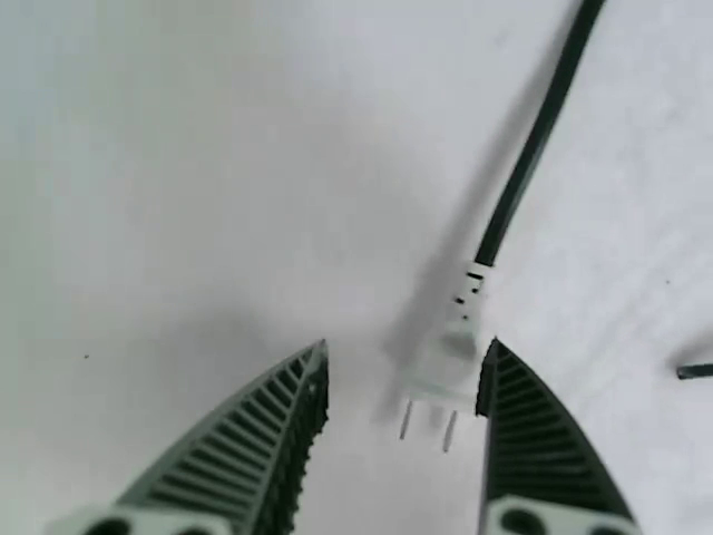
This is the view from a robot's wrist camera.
> Depth reading at the plug at (452, 362)?
approximately 149 mm
> Estimate the true distance between the spot at pixel (357, 22) and the plug at (452, 362).
approximately 99 mm
> please estimate depth for the spot at pixel (404, 147)
approximately 141 mm
> Work out how far the spot at pixel (357, 22) is from the camera's viewpoint.
approximately 137 mm
